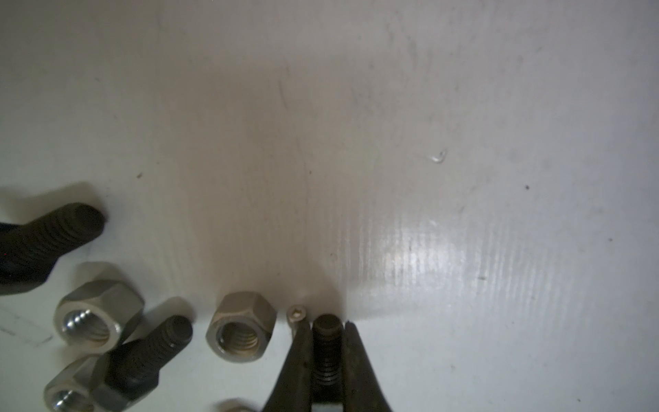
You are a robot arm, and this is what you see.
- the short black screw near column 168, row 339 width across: 1.3 cm
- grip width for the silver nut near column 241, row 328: 2.4 cm
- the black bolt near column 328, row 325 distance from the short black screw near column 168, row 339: 6.4 cm
